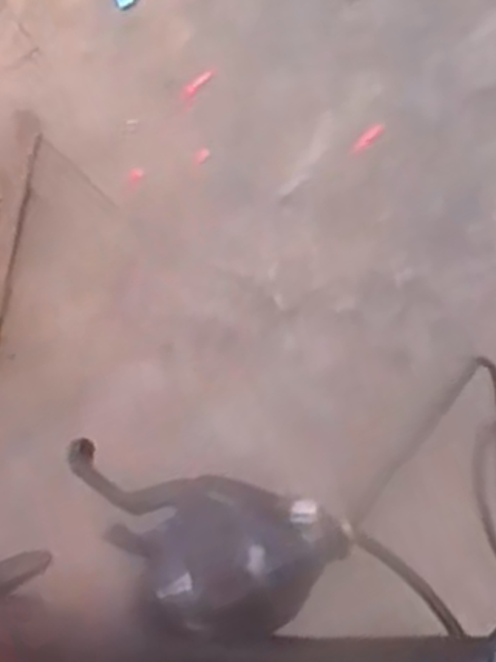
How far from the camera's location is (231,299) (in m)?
1.159

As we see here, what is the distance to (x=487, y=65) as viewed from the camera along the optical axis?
1.204m

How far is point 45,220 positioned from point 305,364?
0.343 m

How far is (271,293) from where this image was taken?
1.149 meters

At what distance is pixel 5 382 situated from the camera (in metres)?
1.182

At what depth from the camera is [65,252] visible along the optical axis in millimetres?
1189

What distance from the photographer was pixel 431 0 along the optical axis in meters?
1.240

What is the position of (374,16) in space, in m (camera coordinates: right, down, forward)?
(0.156, -0.390, 1.243)

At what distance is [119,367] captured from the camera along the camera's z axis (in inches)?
46.11

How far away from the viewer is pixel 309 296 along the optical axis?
114.4cm

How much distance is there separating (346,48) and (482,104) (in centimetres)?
18.1

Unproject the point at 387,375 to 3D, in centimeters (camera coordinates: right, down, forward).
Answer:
(15.3, 4.7, 112.6)

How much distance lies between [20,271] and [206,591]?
837 mm

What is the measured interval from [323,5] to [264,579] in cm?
99.8

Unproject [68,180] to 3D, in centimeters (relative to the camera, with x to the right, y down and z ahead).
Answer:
(-20.5, -17.6, 121.3)

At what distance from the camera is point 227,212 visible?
1183 millimetres
